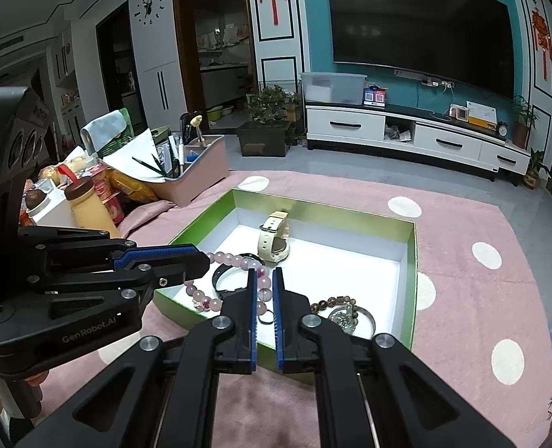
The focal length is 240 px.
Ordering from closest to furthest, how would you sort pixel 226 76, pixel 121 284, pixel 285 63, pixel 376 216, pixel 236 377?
pixel 121 284 < pixel 236 377 < pixel 376 216 < pixel 285 63 < pixel 226 76

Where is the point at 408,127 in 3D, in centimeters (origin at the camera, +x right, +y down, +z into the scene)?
(103.3, -72.9, 152.4)

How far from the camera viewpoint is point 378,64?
56.62 inches

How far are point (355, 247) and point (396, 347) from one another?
275 mm

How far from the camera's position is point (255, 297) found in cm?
10.3

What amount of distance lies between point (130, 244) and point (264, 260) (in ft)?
0.726

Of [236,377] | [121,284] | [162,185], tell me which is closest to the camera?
[121,284]

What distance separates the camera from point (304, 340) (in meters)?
0.076

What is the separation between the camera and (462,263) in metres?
0.290

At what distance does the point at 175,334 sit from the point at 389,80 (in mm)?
2104

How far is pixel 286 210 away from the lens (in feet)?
1.134

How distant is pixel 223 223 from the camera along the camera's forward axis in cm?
36.6

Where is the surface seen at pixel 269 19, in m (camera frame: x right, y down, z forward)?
(-0.031, -1.752, 1.474)

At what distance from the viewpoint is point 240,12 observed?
269.8 cm

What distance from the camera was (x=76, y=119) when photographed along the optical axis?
2.488 metres

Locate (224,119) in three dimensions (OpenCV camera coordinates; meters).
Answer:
(-0.726, -1.497, 3.107)

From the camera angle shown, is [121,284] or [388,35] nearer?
[121,284]

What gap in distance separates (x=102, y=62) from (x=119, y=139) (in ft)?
11.721

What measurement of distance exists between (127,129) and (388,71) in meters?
1.894

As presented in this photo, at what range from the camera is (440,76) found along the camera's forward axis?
1.267 metres

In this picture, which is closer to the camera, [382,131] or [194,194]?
[194,194]

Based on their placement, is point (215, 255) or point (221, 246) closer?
point (215, 255)

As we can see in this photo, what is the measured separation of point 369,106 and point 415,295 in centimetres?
171.8
